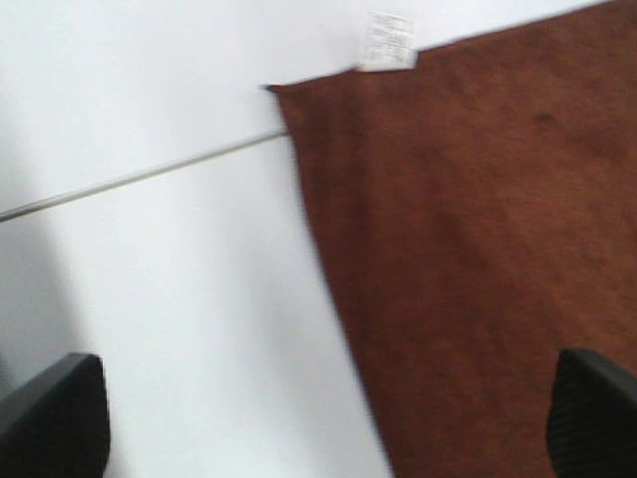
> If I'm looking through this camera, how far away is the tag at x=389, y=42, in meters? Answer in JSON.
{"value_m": 0.359}
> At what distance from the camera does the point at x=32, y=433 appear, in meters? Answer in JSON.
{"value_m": 0.093}
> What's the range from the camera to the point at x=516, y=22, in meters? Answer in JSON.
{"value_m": 0.359}
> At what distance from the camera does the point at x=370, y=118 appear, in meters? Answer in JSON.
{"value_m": 0.349}
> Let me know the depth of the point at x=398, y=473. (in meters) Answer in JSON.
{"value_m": 0.313}
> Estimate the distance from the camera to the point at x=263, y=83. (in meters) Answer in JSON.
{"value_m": 0.355}
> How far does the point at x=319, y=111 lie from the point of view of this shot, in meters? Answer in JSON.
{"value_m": 0.350}
